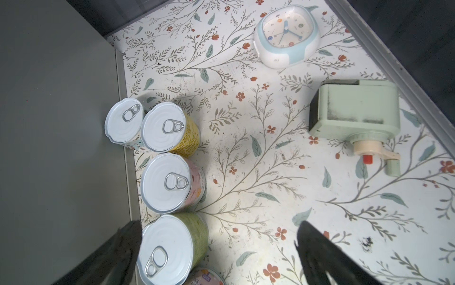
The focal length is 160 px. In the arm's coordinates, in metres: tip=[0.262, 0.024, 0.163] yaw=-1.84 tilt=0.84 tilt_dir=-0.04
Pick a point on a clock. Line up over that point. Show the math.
Clock: at (286, 33)
Where the gripper would land: (243, 212)
Error right in the image ≈ 0.092 m
Error up in the image ≈ 0.265 m
Image right, in the arm's axes = (cos(yaw), sin(yaw)) = (cos(-1.84), sin(-1.84)) = (-0.266, -0.964)
Image up, in the arm's axes = (-sin(yaw), cos(yaw)) = (0.964, -0.266)
Move = error right * image right + error up * image up = 0.092 * (-0.266, -0.964) + 0.265 * (0.964, -0.266) = (0.231, -0.159) m
Target = tip + move = (0.262, 0.024) + (0.231, -0.159) = (0.493, -0.135) m
Length of the move = sqrt(0.231^2 + (-0.159)^2) = 0.280 m
Lined up already (within 0.02 m)? 0.280 >= 0.02, so no
